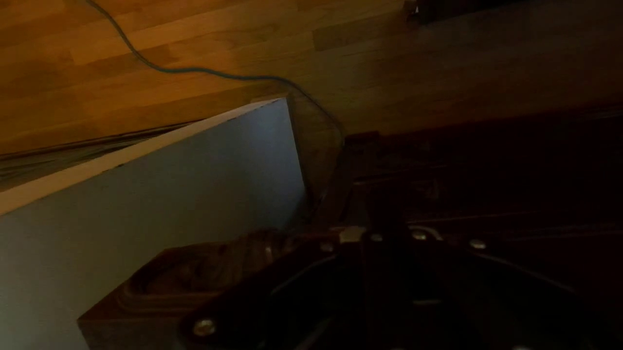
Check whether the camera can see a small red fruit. No
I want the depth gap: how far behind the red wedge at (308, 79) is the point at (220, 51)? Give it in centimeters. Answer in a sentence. No red wedge in view, so I can't say.
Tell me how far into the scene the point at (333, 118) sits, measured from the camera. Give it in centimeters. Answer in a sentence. I'd estimate 108.8 cm.
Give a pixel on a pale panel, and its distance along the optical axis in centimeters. (205, 179), 62.3 cm
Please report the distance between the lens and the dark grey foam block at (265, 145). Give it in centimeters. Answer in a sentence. The camera can't see the dark grey foam block from here.
